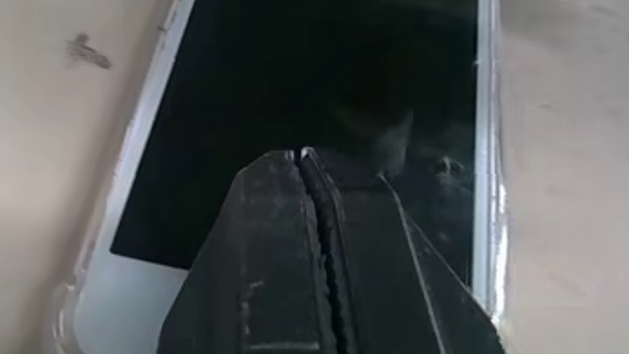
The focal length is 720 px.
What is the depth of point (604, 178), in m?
0.12
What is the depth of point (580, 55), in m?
0.14
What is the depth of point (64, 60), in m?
0.12
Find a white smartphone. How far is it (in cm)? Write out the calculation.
Pixel: (334, 13)
Endpoints: (136, 110), (495, 110)
Apparent size = 495 - 136 = 359 px
Physical size ≈ 6.2 cm
Depth = focal length · physical size / apparent size = 720 · 6.2 / 359 = 12.4 cm
